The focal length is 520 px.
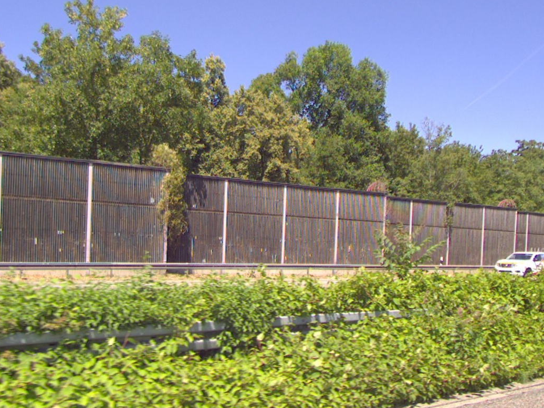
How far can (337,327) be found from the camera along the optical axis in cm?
630

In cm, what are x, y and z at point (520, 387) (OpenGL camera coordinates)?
(277, -198, -592)

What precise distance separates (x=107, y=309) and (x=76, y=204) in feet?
68.0

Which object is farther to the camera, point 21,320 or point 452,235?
point 452,235

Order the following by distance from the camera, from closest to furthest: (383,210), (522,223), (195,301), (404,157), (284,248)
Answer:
(195,301) → (284,248) → (383,210) → (522,223) → (404,157)

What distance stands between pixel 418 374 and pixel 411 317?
142 cm

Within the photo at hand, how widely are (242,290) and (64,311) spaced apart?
196cm

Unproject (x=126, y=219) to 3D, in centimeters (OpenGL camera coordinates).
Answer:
(-721, -70, -2519)

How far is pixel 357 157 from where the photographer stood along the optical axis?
53017mm

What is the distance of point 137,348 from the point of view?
14.5 ft

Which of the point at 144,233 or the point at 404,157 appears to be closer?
the point at 144,233

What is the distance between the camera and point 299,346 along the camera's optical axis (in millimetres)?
5820

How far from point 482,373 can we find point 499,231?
4243 centimetres

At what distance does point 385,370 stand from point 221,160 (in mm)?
42463

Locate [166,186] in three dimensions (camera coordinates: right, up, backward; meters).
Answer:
(-5.39, 0.87, -26.06)

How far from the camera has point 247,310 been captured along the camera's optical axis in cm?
554

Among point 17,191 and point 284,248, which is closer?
point 17,191

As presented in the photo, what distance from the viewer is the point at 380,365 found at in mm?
5226

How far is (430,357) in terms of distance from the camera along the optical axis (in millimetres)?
5885

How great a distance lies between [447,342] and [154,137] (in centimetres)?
2879

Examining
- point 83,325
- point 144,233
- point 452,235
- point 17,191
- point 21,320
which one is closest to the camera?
point 21,320

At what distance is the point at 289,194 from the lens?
32239mm

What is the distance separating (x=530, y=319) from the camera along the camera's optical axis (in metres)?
7.90
